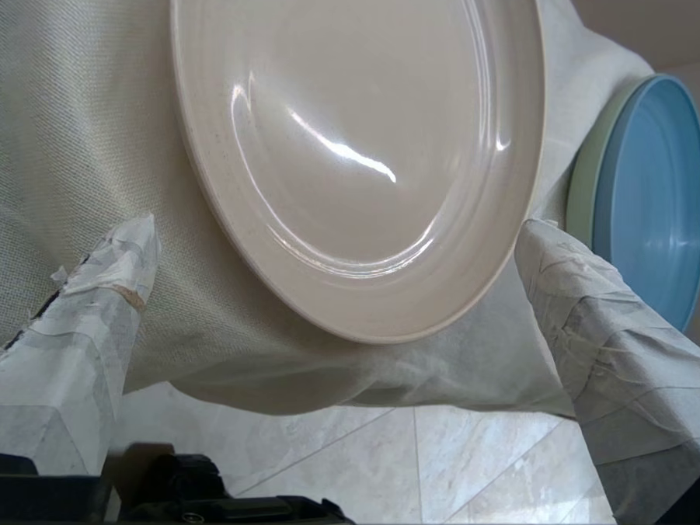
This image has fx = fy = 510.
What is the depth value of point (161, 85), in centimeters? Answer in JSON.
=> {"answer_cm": 13.1}
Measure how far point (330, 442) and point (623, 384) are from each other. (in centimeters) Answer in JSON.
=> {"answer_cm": 86.6}
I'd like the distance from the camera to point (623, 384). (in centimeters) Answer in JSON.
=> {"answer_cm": 8.8}
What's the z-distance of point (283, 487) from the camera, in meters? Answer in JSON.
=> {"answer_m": 0.831}
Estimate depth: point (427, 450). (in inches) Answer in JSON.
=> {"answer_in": 43.4}
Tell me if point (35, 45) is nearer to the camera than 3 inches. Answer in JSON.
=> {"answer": false}
